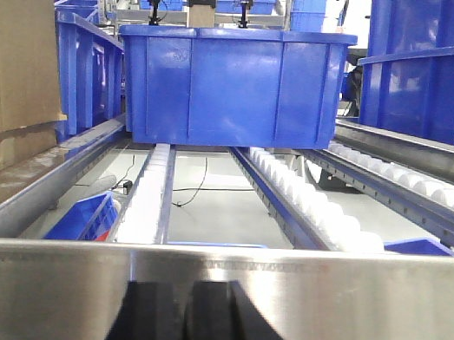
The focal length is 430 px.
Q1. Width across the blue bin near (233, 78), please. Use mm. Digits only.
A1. 181

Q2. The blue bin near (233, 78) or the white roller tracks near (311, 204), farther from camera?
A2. blue bin

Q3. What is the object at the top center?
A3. It is a blue plastic bin.

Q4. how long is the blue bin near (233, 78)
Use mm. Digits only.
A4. 341

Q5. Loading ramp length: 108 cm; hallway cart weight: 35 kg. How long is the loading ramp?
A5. 108 cm

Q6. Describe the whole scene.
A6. A blue plastic bin sits on tracks of white rollers set in metal rails, with more blue bins to the sides and behind. A brown cardboard-like surface is at the left edge, and a shiny metal bar crosses the front. Dark gripper parts show at the bottom of the view.

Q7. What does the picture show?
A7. The picture shows a roller rack holding blue bins, seen from just in front of its metal edge.

